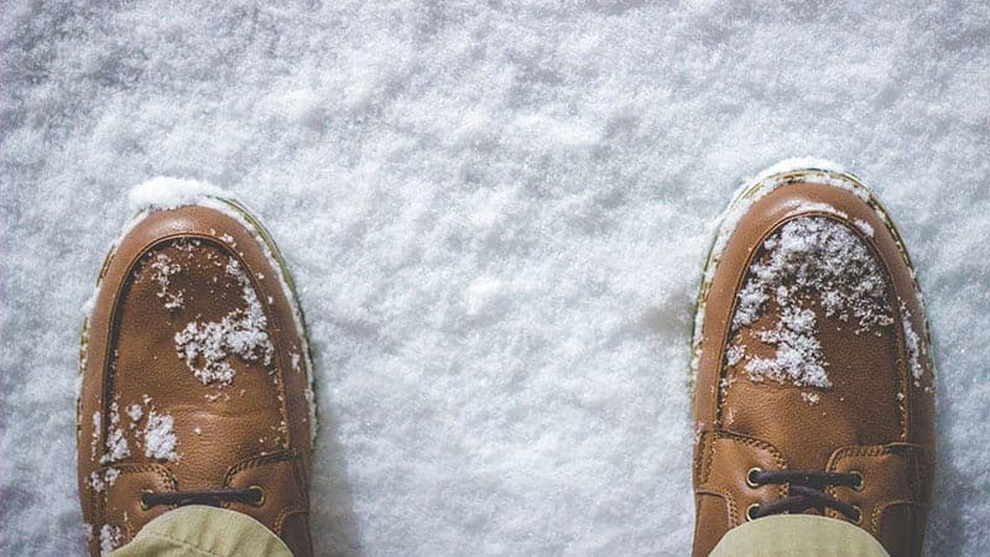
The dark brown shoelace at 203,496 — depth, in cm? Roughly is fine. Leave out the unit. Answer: 49
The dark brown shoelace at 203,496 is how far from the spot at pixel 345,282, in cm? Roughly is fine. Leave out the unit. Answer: 12
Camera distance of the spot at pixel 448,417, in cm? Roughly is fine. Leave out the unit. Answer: 53
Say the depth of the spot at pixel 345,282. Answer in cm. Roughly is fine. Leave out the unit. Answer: 53
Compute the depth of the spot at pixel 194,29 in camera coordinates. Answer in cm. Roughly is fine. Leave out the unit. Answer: 53
